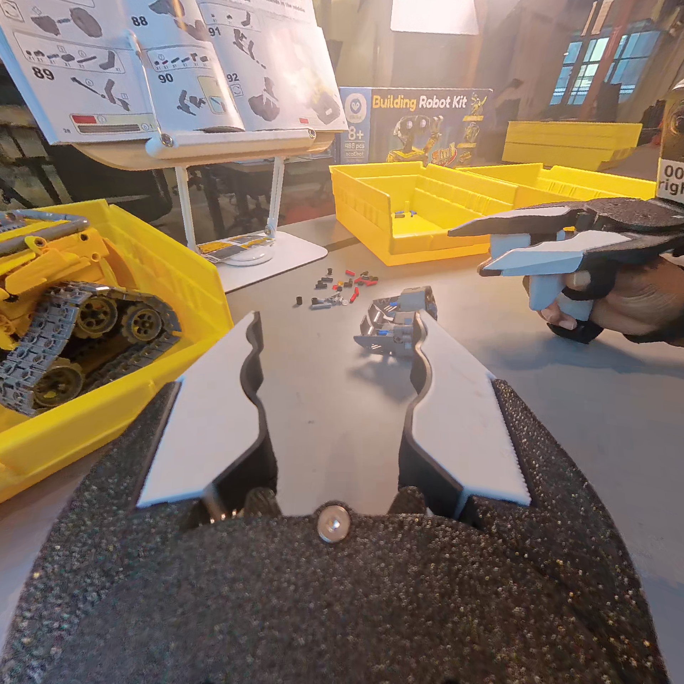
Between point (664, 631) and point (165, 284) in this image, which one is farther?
point (165, 284)

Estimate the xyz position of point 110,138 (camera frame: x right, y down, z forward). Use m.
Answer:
(-0.214, -0.187, 0.264)

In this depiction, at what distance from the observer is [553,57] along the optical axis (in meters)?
2.780

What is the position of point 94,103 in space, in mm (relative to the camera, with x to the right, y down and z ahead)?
(-221, -212, 256)

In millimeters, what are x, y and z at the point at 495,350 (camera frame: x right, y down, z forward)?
(156, 8, 291)

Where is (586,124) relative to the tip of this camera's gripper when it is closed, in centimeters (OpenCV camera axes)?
(63.7, -55.4, 59.6)

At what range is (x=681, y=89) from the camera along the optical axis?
7.43 inches

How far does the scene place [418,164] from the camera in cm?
62.0

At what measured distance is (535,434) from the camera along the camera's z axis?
7.4 cm

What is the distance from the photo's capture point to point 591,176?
0.518m

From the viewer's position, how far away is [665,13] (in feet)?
12.459

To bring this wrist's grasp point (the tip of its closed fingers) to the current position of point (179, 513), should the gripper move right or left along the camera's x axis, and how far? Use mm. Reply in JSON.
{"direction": "left", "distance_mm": 32}

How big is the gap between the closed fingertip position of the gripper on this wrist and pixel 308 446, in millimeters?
107

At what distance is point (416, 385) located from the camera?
0.365 feet

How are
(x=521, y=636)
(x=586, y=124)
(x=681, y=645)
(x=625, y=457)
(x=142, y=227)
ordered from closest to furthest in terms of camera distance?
(x=521, y=636), (x=681, y=645), (x=625, y=457), (x=142, y=227), (x=586, y=124)

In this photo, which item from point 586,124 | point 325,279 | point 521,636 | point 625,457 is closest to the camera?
point 521,636

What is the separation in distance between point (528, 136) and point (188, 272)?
1.066 m

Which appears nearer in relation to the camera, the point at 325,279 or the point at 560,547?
the point at 560,547

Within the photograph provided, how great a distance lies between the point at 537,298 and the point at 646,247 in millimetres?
67

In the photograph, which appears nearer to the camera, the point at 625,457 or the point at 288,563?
the point at 288,563

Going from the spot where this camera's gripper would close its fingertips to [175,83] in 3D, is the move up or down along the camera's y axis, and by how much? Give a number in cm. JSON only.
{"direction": "up", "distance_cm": 24.4}

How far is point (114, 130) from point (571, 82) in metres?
5.156

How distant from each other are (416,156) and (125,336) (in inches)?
25.56

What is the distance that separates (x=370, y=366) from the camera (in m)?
0.271

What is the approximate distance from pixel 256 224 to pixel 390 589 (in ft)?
8.818

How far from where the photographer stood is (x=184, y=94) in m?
0.291
